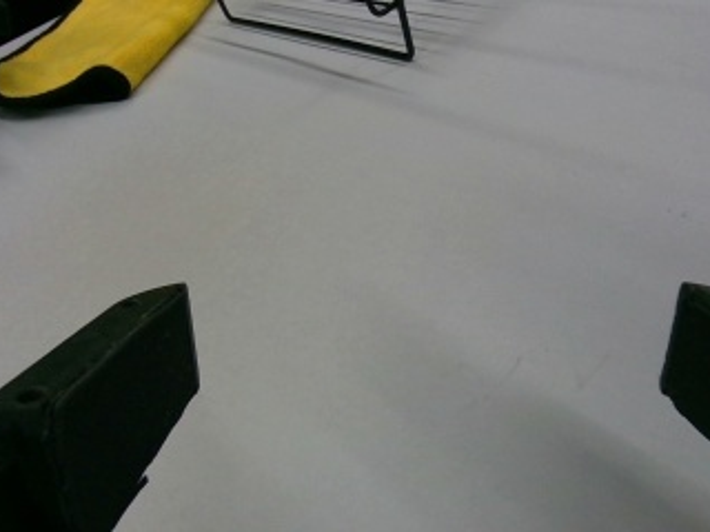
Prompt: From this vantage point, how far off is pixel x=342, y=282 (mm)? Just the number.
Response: 184

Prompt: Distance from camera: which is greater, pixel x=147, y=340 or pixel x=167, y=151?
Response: pixel x=167, y=151

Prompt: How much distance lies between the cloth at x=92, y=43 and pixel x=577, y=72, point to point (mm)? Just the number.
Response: 365

